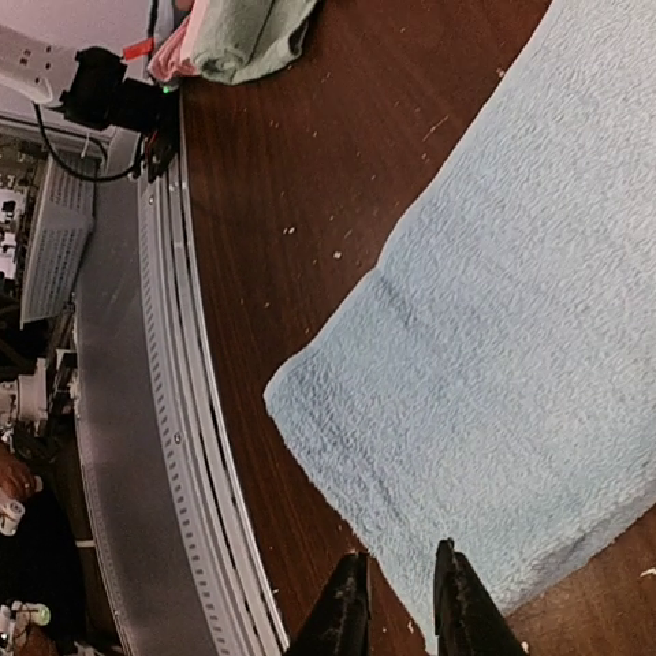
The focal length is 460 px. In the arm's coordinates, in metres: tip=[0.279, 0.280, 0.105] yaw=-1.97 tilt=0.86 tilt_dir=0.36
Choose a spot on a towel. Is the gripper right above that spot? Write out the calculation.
Towel: pixel (599, 286)
Spot straight below the gripper: (538, 506)
Gap right in the image: about 0.024 m
Gap up in the image: about 0.076 m
Image right, in the arm's axes = (cos(yaw), sin(yaw)) = (cos(-1.97), sin(-1.97)) = (-0.389, -0.921)
Image up, in the arm's axes = (-sin(yaw), cos(yaw)) = (0.921, -0.389)
Move = gap right * image right + gap up * image up = 0.024 * (-0.389, -0.921) + 0.076 * (0.921, -0.389) = (0.061, -0.052) m
New position = tip + move = (0.279, 0.280) + (0.061, -0.052) = (0.340, 0.228) m
Distance to move = sqrt(0.061^2 + (-0.052)^2) = 0.080 m
Lined up (within 0.02 m)? 0.080 >= 0.02, so no
